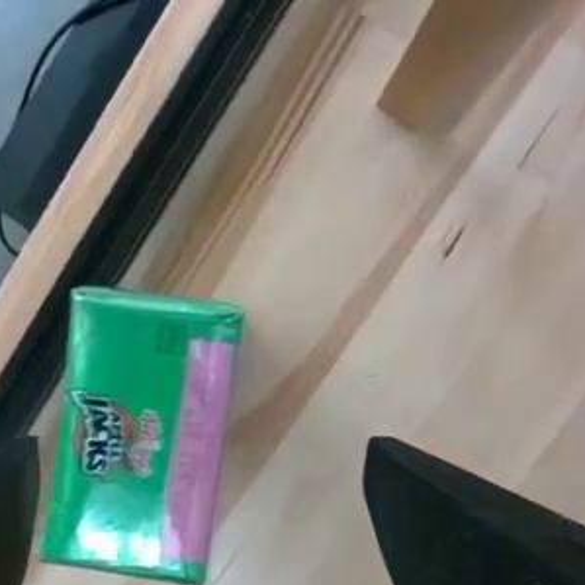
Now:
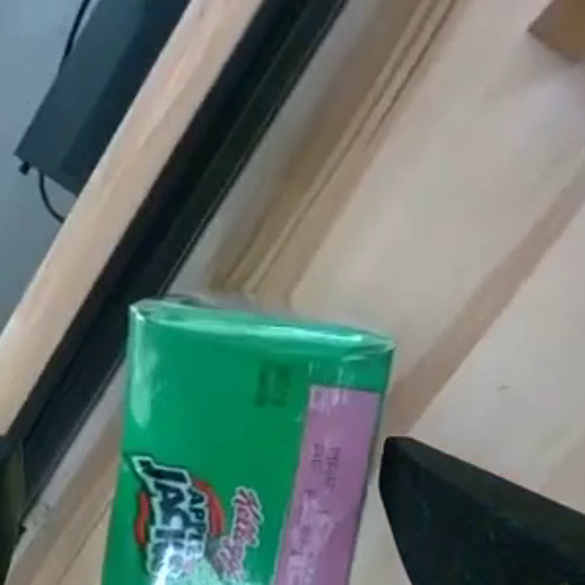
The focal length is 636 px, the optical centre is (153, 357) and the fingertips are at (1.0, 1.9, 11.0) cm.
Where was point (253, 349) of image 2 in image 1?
[153, 316]
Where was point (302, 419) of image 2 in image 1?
[185, 362]
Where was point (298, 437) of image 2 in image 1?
[182, 374]
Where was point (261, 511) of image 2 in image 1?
[159, 426]
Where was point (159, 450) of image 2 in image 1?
[90, 386]
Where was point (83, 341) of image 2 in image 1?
[37, 345]
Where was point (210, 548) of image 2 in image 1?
[125, 453]
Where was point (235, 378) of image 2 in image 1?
[141, 335]
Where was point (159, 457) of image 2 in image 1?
[91, 390]
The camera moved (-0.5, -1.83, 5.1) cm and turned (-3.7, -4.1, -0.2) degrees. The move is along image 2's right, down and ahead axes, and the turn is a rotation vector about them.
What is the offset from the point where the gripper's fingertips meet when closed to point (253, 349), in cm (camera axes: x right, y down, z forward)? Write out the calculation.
Match in image 1: (153, 316)
Lens distortion: small
With the camera's turn undone = (153, 316) rotated by (3.7, 4.1, 0.2) degrees = (199, 274)
Parallax in y = 274 − 349 = -75 px
Pixels from centre = 274 − 357 = -83 px
Depth = (focal length × move down − pixels from centre × move ahead) ÷ parallax = (636 × (-1.83) − (-83) × 5.1) ÷ (-75) = (-1163.88 − (-423.3)) ÷ (-75) = -740.58 ÷ (-75) = 9.9 cm
Right of the camera = (x − centre x) × depth ÷ focal length = (253 − 153) × 9.9 ÷ 636 = 1.6 cm
Down from the camera = (y − centre y) × depth ÷ focal length = (349 − 357) × 9.9 ÷ 636 = -0.1 cm
Offset = (right, down, depth) − fingertips = (1.6, -0.1, 9.9) − (1.0, 1.9, 11.0) = (0.6, -2.0, -1.1) cm
Would closing now pinch that exact spot? no
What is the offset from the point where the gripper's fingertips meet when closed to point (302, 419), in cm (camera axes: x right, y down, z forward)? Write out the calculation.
Match in image 1: (185, 362)
Lens distortion: small
With the camera's turn undone = (185, 362) rotated by (3.7, 4.1, 0.2) degrees = (231, 321)
Parallax in y = 321 − 419 = -98 px
Pixels from centre = 321 − 357 = -36 px
Depth = (focal length × move down − pixels from centre × move ahead) ÷ parallax = (636 × (-1.83) − (-36) × 5.1) ÷ (-98) = (-1163.88 − (-183.6)) ÷ (-98) = -980.28 ÷ (-98) = 10.0 cm
Right of the camera = (x − centre x) × depth ÷ focal length = (302 − 153) × 10.0 ÷ 636 = 2.3 cm
Down from the camera = (y − centre y) × depth ÷ focal length = (419 − 357) × 10.0 ÷ 636 = 1.0 cm
Offset = (right, down, depth) − fingertips = (2.3, 1.0, 10.0) − (1.0, 1.9, 11.0) = (1.3, -0.9, -1.0) cm
Would closing now pinch that exact spot? maybe
